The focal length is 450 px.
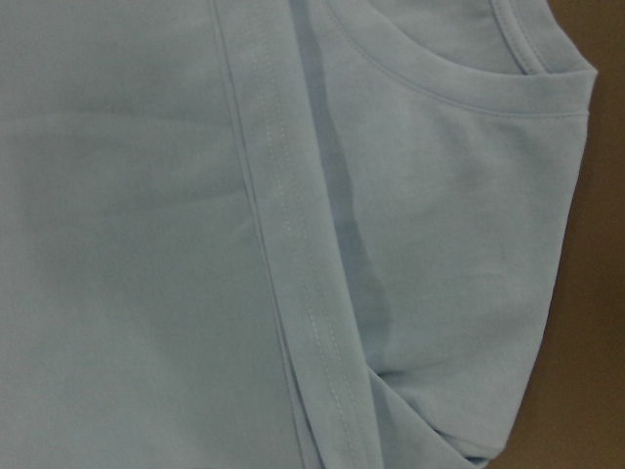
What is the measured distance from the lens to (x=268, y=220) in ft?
0.67

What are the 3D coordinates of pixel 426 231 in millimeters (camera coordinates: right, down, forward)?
(50, -1, 200)

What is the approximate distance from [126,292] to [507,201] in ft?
0.58

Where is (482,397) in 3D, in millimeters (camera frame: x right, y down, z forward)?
(73, 71, 196)

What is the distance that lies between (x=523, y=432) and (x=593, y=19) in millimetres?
186

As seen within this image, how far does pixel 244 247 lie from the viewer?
0.20 meters

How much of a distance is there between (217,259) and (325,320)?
56mm

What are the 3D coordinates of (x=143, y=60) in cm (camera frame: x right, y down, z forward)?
(-8.0, -8.1, 21.0)

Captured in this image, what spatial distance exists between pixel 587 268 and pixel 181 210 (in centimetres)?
18.2

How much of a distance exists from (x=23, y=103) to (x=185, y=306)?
12.3cm

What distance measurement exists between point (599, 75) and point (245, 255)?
177 millimetres

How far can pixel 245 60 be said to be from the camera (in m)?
0.21

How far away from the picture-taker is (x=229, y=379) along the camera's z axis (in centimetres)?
20.2

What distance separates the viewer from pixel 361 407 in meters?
0.20

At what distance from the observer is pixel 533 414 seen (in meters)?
0.20

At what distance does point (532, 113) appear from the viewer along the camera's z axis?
7.87 inches

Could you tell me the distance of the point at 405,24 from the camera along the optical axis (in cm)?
20.5

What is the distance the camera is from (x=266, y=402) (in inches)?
7.91
